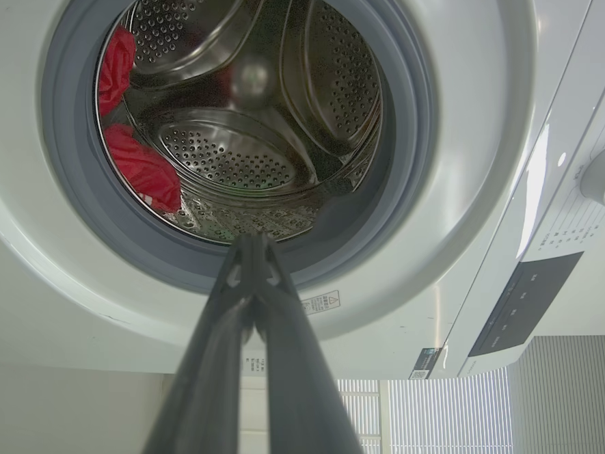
Prompt: What's nearer the camera in this picture, the spot at pixel (87, 171) or the clothes at (141, 168)?
Response: Out of the spot at pixel (87, 171) and the clothes at (141, 168), closest to the camera is the spot at pixel (87, 171).

Prompt: Out of the spot at pixel (602, 52) and the spot at pixel (416, 253), which one is the farther away?
Response: Of the spot at pixel (602, 52) and the spot at pixel (416, 253), the camera is farther from the spot at pixel (416, 253).

Prompt: Give me the depth of the spot at pixel (123, 316). Use millimetres. A rough figure will do.
Response: The camera is separated from the spot at pixel (123, 316) by 385 millimetres.

